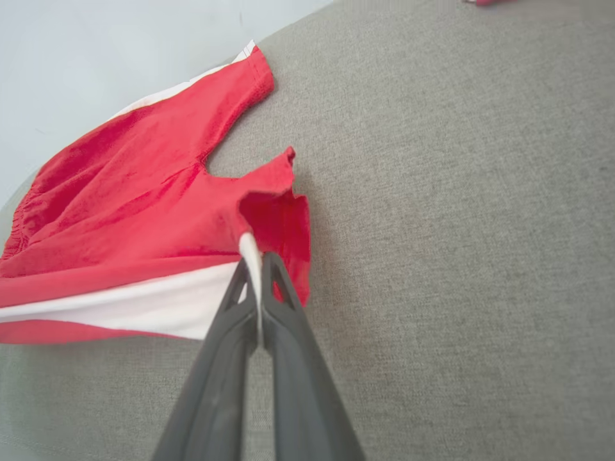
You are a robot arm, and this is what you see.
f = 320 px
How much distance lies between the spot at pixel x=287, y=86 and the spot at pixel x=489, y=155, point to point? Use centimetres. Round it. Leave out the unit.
18
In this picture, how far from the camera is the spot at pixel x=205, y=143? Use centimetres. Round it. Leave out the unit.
27
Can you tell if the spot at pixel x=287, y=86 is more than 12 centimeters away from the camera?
yep
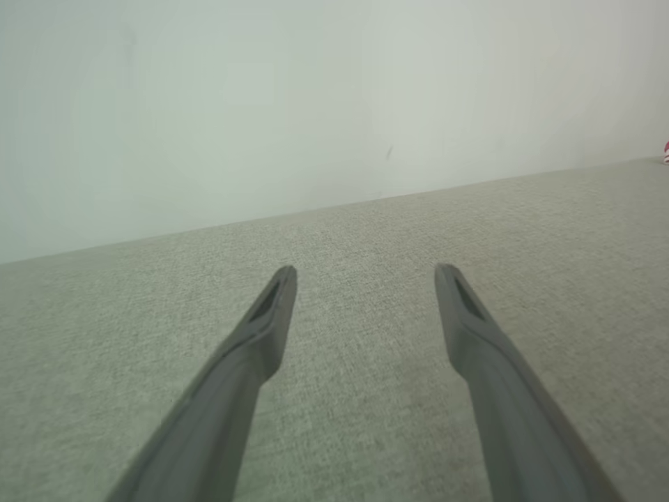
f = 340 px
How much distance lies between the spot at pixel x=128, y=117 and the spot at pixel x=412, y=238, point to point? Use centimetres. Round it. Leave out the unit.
33
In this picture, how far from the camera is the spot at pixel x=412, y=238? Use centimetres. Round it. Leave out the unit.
21
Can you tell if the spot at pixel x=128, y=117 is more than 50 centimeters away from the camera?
nope
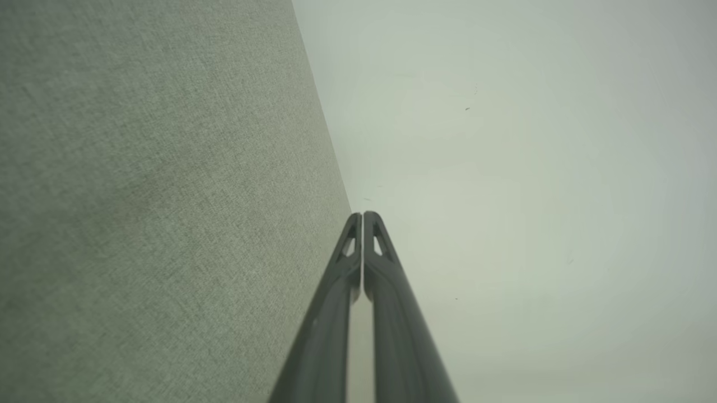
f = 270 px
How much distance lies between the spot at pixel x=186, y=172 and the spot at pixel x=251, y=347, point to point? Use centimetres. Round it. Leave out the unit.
13
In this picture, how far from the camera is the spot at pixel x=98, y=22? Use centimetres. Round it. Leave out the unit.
12
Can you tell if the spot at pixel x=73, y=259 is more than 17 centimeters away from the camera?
nope
